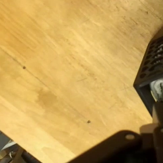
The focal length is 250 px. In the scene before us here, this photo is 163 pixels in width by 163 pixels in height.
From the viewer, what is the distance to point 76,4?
33.9 centimetres

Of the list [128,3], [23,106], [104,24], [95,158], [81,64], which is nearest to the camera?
[95,158]

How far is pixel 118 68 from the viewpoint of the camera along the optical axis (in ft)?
1.18

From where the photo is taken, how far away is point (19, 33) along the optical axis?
1.278ft

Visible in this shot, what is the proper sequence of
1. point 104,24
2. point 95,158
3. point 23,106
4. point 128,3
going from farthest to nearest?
point 23,106
point 104,24
point 128,3
point 95,158

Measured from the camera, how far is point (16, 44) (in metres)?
0.40

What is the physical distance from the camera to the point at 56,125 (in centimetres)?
44.6

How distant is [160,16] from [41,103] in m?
0.24

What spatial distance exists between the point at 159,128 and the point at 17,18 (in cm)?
30.9

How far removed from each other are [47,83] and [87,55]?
0.290 feet

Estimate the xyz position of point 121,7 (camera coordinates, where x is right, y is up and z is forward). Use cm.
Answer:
(5.2, 9.6, 32.0)

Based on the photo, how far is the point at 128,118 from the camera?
38.9cm

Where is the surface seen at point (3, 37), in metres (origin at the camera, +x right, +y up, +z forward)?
(-0.117, 0.067, 0.403)

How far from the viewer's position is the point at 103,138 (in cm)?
42.4

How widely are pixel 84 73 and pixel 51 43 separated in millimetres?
64

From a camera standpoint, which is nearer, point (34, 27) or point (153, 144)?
point (153, 144)

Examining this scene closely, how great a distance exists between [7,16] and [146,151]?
0.33m

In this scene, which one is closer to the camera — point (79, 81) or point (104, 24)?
point (104, 24)

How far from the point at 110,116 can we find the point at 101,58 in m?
0.10

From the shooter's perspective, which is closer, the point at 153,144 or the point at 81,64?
the point at 153,144

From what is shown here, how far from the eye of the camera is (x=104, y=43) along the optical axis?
0.35 metres

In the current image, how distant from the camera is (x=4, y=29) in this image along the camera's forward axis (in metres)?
0.40

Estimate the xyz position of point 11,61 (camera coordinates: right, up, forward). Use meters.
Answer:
(-0.109, 0.031, 0.418)
